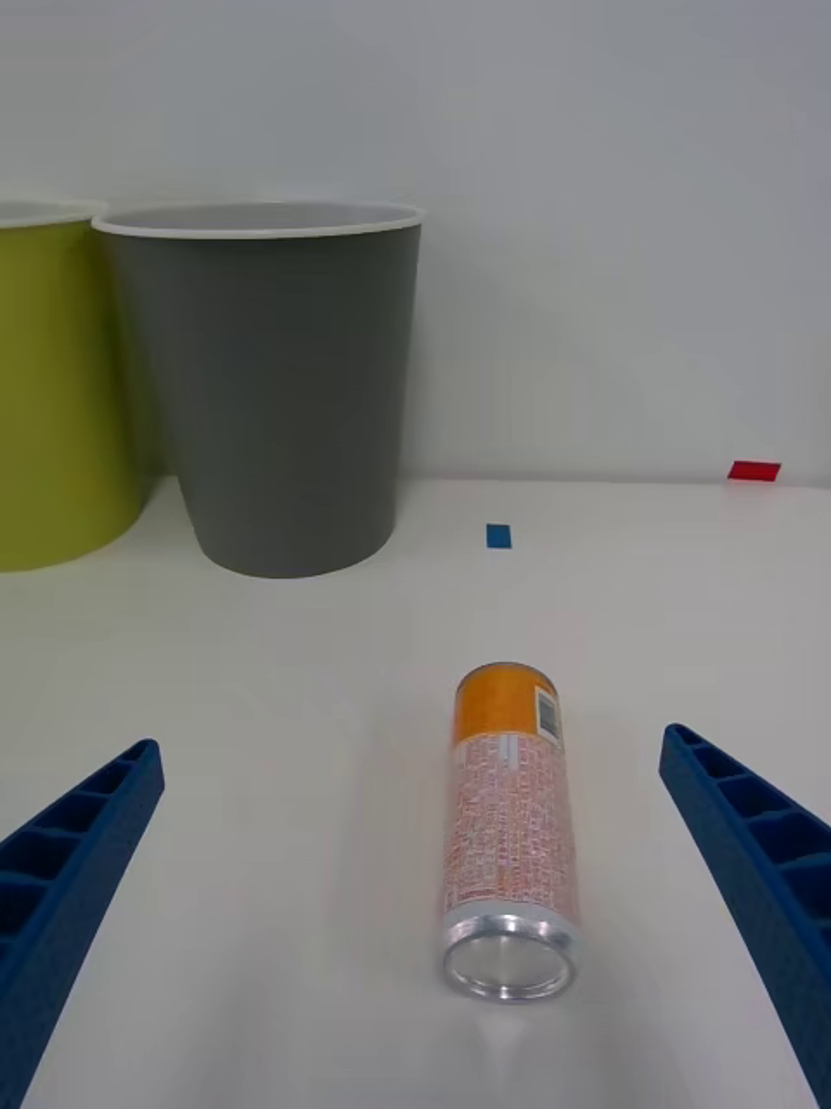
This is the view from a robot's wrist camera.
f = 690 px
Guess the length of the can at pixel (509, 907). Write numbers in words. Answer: One hundred forty millimetres
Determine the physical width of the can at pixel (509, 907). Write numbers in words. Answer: Forty-nine millimetres
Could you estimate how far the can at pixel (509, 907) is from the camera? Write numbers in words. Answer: Two hundred thirty-one millimetres
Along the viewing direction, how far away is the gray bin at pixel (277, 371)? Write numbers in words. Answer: Three hundred ninety-four millimetres
